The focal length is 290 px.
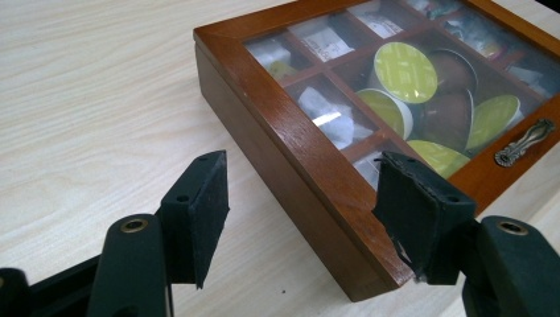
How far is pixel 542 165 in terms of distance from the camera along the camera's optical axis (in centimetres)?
24.4

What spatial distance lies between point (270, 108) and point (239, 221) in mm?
76

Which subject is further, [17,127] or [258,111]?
[17,127]

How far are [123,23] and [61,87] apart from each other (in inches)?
3.79

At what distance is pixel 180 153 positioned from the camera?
0.208 meters

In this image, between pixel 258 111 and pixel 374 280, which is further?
pixel 258 111

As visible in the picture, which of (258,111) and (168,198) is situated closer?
(168,198)

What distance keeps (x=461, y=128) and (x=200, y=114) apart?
0.190 metres

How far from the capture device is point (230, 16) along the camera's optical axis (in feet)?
1.008

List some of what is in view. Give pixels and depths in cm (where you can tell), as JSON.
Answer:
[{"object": "small metal handle", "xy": [525, 141], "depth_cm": 16.2}, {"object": "glass lid", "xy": [396, 79]}]

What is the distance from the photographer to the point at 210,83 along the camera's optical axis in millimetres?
210

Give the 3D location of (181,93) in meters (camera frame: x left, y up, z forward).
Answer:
(0.082, 0.055, 0.241)

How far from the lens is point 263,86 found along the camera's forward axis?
17.1 centimetres

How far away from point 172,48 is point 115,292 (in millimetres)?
265

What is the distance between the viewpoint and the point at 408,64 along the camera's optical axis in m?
0.217

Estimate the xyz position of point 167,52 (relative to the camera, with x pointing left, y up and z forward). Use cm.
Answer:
(10.4, 9.9, 26.6)

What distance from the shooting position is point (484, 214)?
0.208 m

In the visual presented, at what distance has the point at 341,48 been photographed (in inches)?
8.38
